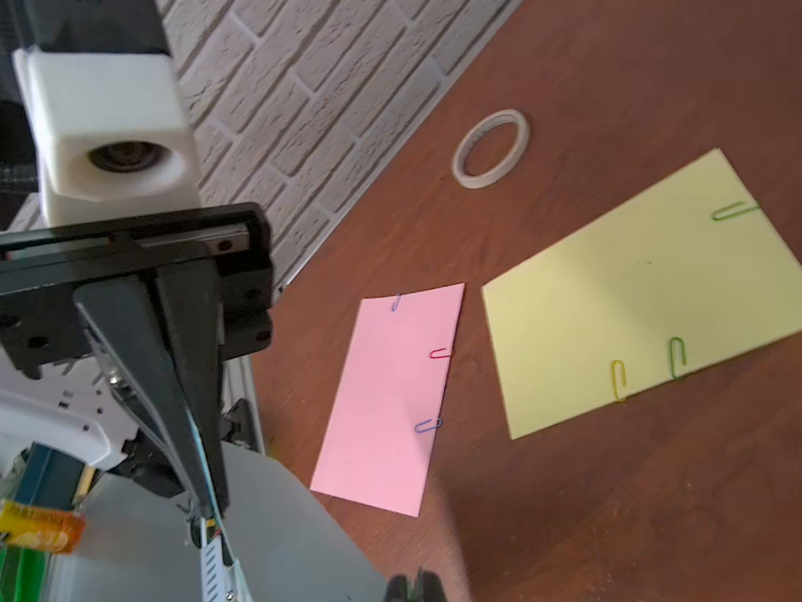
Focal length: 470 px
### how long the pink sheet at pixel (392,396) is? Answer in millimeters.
209 millimeters

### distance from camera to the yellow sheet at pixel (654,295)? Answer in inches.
13.4 inches

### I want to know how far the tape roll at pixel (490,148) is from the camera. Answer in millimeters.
534 millimeters

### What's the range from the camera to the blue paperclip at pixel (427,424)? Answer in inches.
16.8 inches

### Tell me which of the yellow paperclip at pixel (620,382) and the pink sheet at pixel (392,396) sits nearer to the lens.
The yellow paperclip

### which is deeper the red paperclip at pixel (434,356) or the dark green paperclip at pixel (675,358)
The red paperclip

